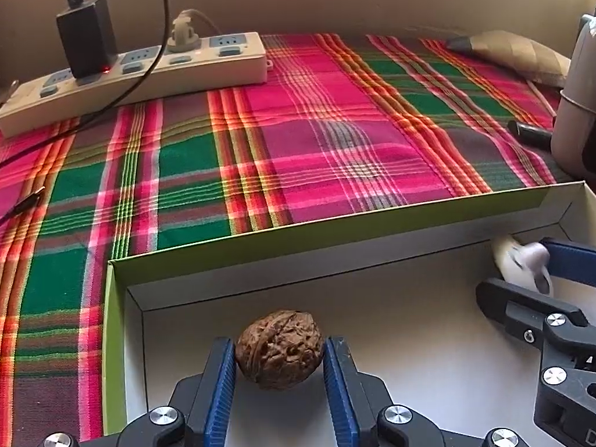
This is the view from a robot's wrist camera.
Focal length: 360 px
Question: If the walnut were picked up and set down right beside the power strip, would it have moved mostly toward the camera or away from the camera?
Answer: away from the camera

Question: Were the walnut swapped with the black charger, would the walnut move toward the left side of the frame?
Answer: yes

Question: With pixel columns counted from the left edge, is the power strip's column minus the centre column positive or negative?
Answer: negative

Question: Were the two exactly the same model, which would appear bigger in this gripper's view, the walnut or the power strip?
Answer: the walnut

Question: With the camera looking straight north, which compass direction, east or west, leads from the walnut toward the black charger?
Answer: west

